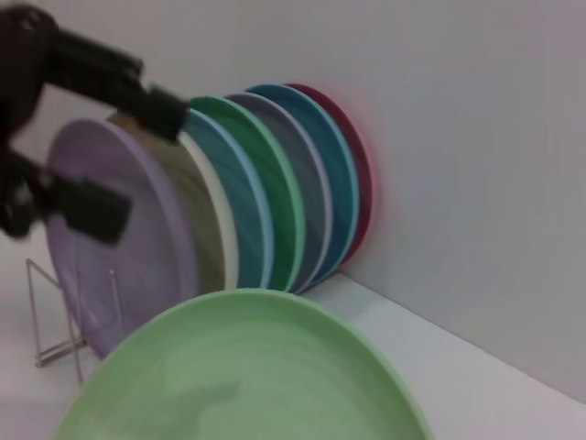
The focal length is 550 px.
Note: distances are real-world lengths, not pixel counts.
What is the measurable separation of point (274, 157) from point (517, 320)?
0.770ft

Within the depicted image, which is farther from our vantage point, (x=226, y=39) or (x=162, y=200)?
(x=226, y=39)

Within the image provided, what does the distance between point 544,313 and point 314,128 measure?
0.237 metres

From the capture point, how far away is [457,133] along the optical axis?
44.2 cm

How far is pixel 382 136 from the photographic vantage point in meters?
0.489

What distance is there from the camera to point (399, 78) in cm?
46.3

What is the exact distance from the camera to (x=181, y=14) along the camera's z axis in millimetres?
622

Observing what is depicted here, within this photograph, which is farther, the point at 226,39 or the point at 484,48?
the point at 226,39

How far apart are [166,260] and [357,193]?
17.1cm

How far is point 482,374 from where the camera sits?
45.9 centimetres

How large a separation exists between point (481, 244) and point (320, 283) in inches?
6.88

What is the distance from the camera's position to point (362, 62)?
1.583 feet

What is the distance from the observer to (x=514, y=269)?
440 mm

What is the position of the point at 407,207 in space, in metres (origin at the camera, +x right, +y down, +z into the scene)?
(0.096, -0.012, 0.492)

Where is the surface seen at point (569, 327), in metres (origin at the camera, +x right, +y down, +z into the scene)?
(0.204, 0.080, 0.422)

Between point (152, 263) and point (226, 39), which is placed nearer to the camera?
point (152, 263)

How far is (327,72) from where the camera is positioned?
0.510m

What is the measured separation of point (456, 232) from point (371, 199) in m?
0.078

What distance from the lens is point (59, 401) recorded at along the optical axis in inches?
17.22

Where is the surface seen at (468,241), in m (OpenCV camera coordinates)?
(0.140, 0.017, 0.461)

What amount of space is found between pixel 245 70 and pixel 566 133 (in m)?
0.322
